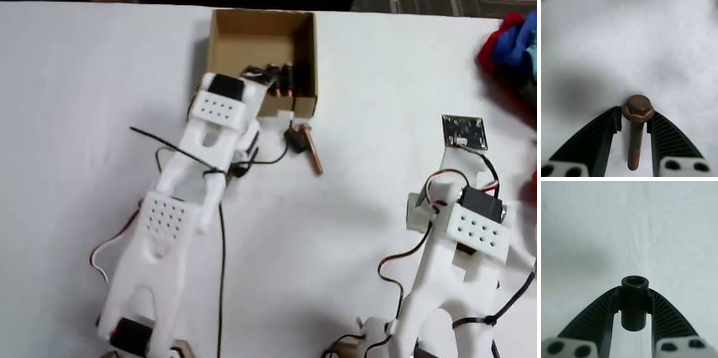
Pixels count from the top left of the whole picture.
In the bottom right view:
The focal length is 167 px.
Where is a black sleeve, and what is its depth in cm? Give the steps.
Location: (634, 307)
Edges: (636, 276), (636, 330)
Apparent size = 330 − 276 = 54 px
Actual size ≈ 4.4 cm
Distance = focal length × actual size / apparent size = 167 × 4.4 / 54 = 13.6 cm
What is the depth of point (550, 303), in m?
0.18
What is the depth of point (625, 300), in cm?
12.6
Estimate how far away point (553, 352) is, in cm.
6.9
